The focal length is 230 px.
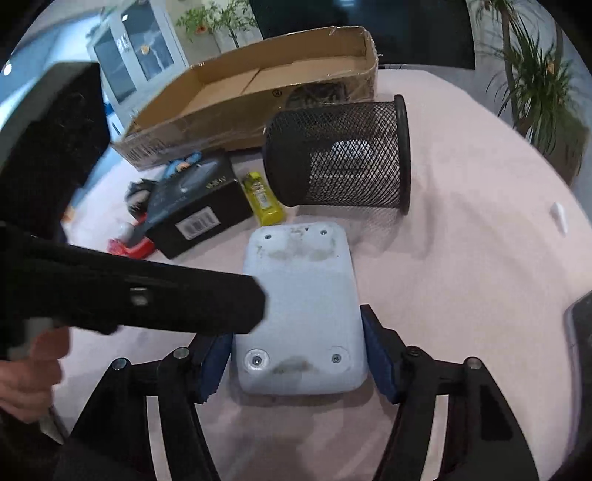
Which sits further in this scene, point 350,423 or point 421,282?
point 421,282

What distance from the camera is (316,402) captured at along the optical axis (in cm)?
9.5

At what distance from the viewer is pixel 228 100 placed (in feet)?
0.583

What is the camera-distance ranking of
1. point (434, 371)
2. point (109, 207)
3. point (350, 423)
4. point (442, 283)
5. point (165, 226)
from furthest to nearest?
1. point (109, 207)
2. point (165, 226)
3. point (442, 283)
4. point (350, 423)
5. point (434, 371)

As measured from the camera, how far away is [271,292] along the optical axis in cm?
11.5

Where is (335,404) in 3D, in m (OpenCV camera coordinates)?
(0.020, 0.079, 0.092)

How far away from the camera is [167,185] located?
200 mm

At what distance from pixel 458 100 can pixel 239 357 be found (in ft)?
1.822

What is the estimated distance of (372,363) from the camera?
0.088m

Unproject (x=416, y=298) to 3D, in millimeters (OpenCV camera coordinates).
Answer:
(71, 31, 118)

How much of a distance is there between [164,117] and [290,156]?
37.6 centimetres

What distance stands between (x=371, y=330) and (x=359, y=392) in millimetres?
34

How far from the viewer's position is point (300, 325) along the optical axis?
0.103 metres

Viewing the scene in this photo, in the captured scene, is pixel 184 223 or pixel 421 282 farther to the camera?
pixel 184 223

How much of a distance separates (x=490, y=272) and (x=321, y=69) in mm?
393

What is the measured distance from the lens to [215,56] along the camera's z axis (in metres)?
0.361

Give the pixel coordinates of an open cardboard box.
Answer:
[258, 85]

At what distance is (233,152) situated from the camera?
286 mm
